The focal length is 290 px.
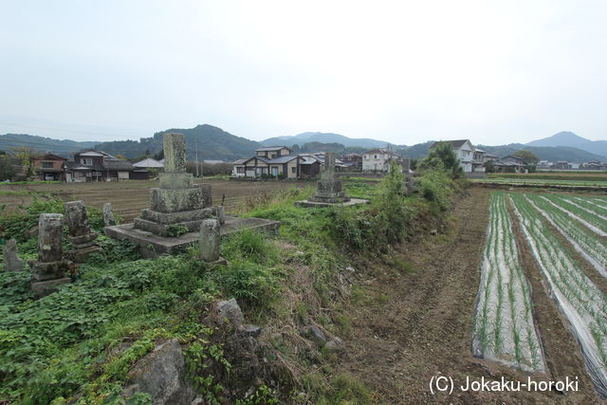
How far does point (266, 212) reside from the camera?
9266mm

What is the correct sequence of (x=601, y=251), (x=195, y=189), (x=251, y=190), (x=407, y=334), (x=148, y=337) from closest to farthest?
(x=148, y=337) → (x=407, y=334) → (x=195, y=189) → (x=601, y=251) → (x=251, y=190)

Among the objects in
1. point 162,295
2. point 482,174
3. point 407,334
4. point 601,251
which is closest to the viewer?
point 162,295

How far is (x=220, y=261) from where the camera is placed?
180 inches

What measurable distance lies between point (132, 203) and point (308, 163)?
34737mm

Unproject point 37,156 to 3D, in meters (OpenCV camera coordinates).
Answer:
(-43.89, -7.51, 47.34)

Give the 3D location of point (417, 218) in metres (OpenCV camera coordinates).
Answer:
(4.80, 0.68, 12.05)

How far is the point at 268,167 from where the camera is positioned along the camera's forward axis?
51.1m

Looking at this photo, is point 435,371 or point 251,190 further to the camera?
point 251,190

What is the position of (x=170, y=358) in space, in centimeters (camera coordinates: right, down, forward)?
(-122, 142, 262)

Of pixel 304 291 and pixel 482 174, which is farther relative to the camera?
pixel 482 174

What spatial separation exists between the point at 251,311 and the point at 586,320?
20.3ft

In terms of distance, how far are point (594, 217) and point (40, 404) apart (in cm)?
2199

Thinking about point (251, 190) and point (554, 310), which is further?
point (251, 190)

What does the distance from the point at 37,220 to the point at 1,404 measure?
640 cm

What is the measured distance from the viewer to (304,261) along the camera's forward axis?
6023 mm

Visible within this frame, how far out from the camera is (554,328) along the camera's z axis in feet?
16.9

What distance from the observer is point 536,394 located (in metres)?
3.75

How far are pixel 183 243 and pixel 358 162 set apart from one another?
74007 mm

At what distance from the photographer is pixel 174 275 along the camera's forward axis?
13.6ft

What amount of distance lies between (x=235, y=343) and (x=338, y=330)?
7.99 ft

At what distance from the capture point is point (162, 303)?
141 inches

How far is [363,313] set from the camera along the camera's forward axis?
5.71 meters
